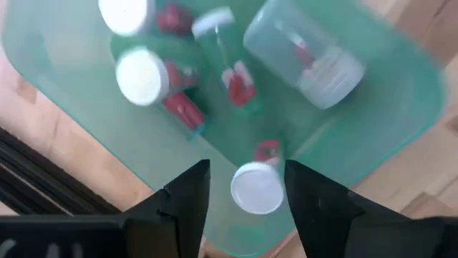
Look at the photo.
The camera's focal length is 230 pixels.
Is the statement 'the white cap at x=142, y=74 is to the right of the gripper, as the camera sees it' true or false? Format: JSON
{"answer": "false"}
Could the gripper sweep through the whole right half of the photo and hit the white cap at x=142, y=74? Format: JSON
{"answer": "no"}
